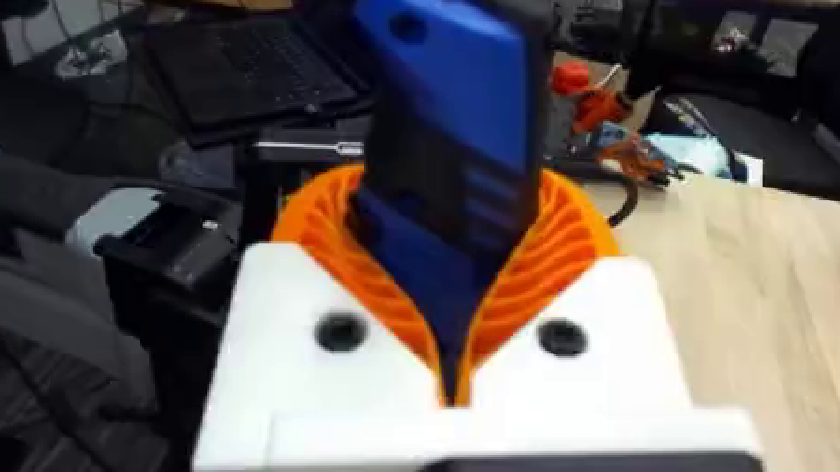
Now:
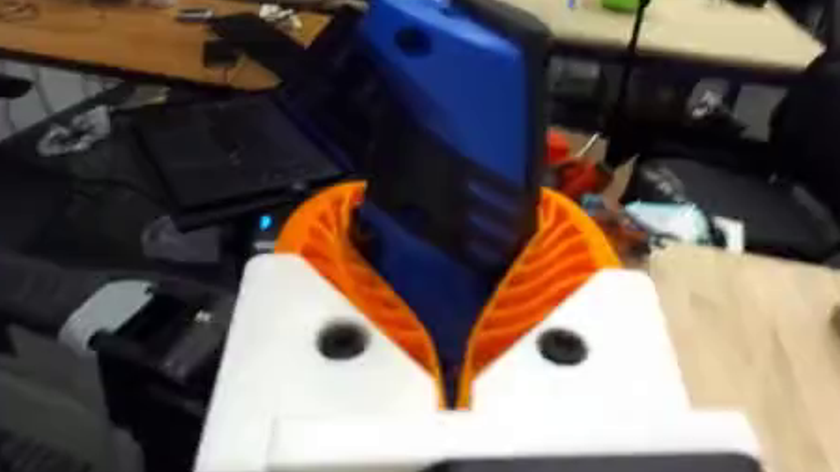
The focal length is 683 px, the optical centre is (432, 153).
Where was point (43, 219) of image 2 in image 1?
[61, 138]
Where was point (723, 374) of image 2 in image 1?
[736, 304]
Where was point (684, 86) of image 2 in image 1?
[710, 20]
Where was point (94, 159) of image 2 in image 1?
[111, 83]
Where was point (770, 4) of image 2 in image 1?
out of view
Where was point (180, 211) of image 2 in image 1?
[193, 130]
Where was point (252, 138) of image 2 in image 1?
[266, 59]
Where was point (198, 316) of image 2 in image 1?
[206, 224]
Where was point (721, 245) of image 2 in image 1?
[741, 179]
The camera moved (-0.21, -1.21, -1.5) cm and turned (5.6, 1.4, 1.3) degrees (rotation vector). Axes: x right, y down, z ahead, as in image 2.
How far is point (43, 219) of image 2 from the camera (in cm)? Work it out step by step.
Same point in image 1: (61, 138)
Lens distortion: small
With the camera's turn undone = (61, 138) rotated by (-5.6, -1.4, -1.3) degrees = (38, 214)
Parallax in x = 38 − 43 = -5 px, too small to triangulate
Estimated depth ≈ 140.4 cm
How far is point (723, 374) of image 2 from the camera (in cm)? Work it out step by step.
Same point in image 1: (736, 304)
Lens distortion: small
With the camera's turn undone = (736, 304) rotated by (-5.6, -1.4, -1.3) degrees = (728, 367)
Parallax in y = 367 − 374 = -7 px, too small to triangulate
Estimated depth ≈ 67.3 cm
